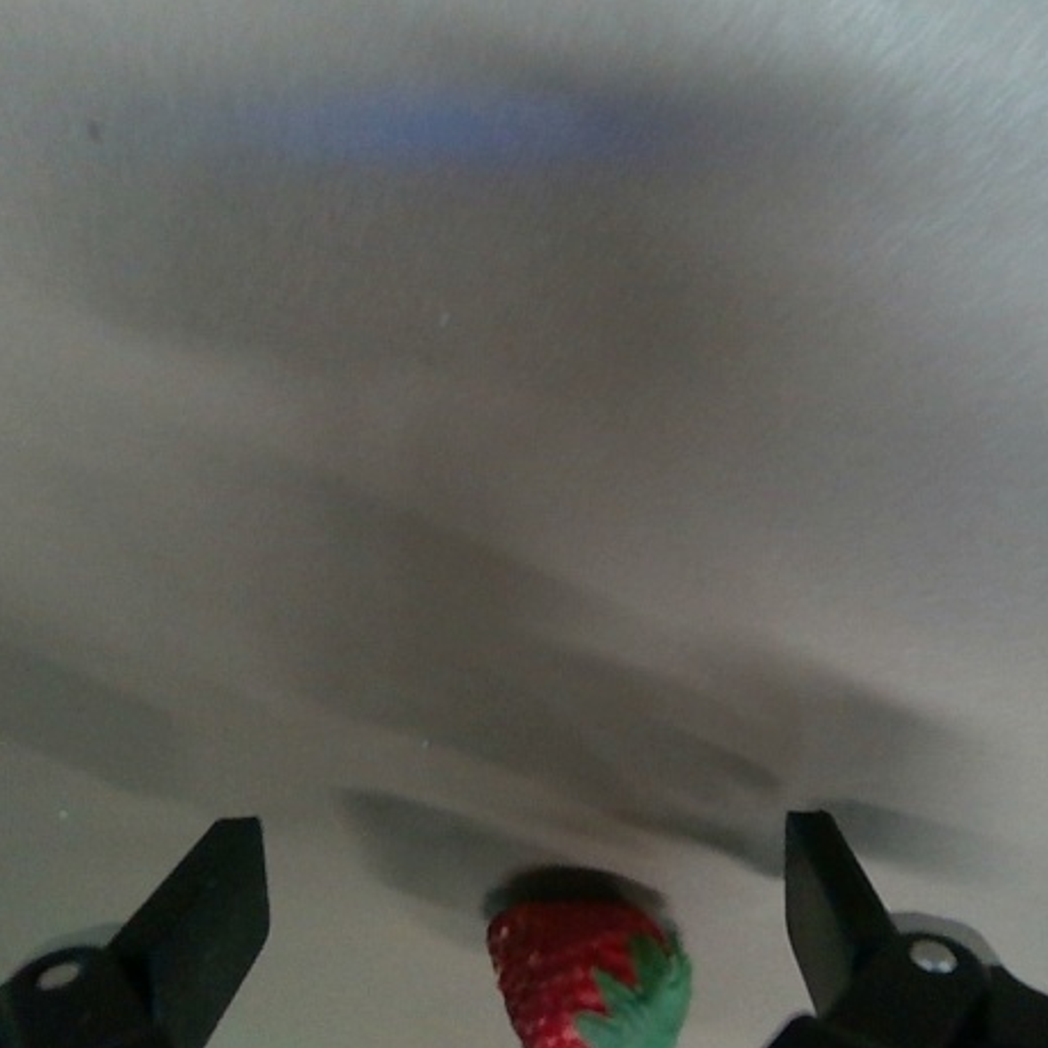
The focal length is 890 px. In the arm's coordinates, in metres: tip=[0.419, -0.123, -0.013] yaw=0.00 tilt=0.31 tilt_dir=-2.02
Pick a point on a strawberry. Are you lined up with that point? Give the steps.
Strawberry: pixel (592, 976)
Going straight down, the gripper lands at: (527, 832)
Offset right in the picture ≈ 0.014 m
Offset up in the picture ≈ -0.012 m
Picture right, in the arm's axes = (cos(yaw), sin(yaw)) = (cos(0.00), sin(0.00)) = (1.000, 0.000)
Picture up, in the arm's axes = (-sin(yaw), cos(yaw)) = (0.000, 1.000)
Move = offset right × picture right + offset up × picture up = 0.014 × (1.000, 0.000) + (-0.012) × (0.000, 1.000) = (0.014, -0.012) m
Target = tip + move = (0.419, -0.123) + (0.014, -0.012) = (0.433, -0.135) m
Length of the move = √(0.014² + (-0.012)²) = 0.018 m
Lined up (within 0.02 m)? 0.018 < 0.02, so yes
